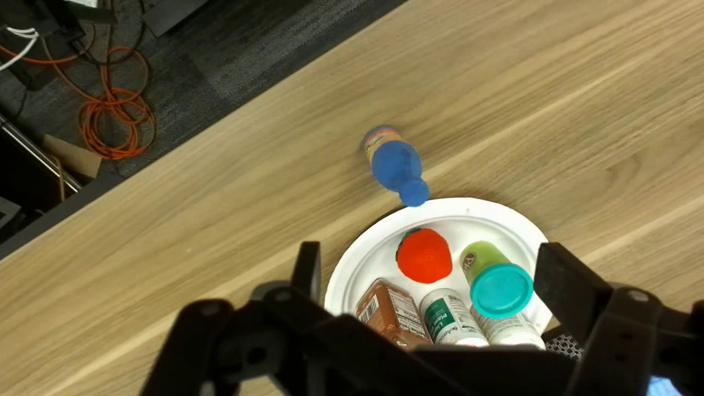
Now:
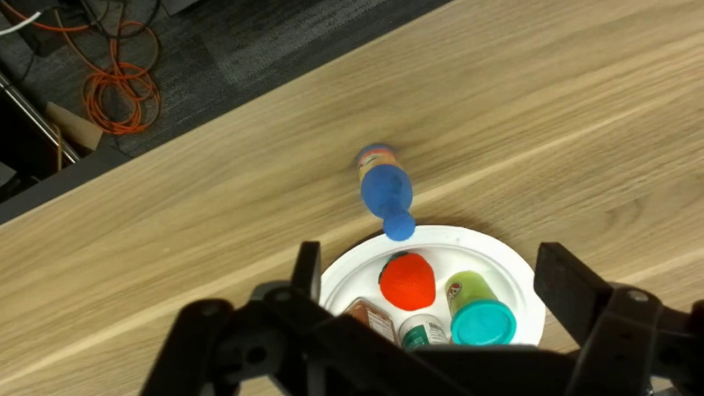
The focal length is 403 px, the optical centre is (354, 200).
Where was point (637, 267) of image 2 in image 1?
[642, 220]
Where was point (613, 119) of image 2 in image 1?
[603, 78]
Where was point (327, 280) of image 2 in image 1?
[346, 263]
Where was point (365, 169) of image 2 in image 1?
[373, 148]
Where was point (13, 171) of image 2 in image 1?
[17, 207]
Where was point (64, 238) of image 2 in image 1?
[90, 250]
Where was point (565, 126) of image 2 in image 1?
[558, 90]
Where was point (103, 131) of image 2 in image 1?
[102, 157]
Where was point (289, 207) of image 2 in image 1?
[302, 196]
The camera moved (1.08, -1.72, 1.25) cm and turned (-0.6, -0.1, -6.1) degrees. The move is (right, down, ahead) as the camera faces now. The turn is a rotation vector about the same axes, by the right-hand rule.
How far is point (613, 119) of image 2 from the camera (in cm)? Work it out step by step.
In image 1: (603, 78)
Lens distortion: small
Corrected for the turn = (603, 78) rotated by (0.6, 0.1, 6.1) degrees = (617, 101)
Shift in y = 101 - 119 = -18 px
Pixels from centre = 101 - 200 = -99 px
Depth = (focal length · move down - pixels from centre · move ahead) / shift = (403 · (-1.72) - (-99) · 1.25) / (-18) = (-693.16 - (-123.75)) / (-18) = -569.41 / (-18) = 31.6 cm
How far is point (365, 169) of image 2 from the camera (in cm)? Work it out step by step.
In image 1: (373, 148)
Lens distortion: small
Corrected for the turn = (373, 148) rotated by (0.6, 0.1, 6.1) degrees = (379, 146)
Shift in y = 146 - 169 = -23 px
Pixels from centre = 146 - 200 = -54 px
Depth = (focal length · move down - pixels from centre · move ahead) / shift = (403 · (-1.72) - (-54) · 1.25) / (-23) = (-693.16 - (-67.5)) / (-23) = -625.66 / (-23) = 27.2 cm
